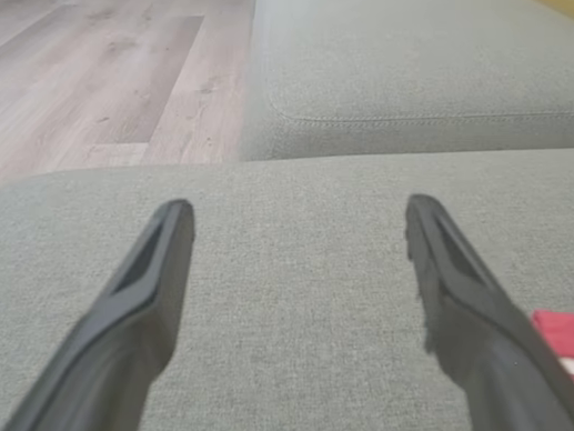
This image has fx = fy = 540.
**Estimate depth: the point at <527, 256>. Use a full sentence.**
Seen from the camera, the point at <527, 256> lies at a depth of 31.7 centimeters.

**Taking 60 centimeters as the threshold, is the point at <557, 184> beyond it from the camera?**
no

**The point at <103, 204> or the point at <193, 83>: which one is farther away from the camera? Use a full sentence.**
Seen from the camera, of the point at <103, 204> and the point at <193, 83> the further one is the point at <193, 83>.

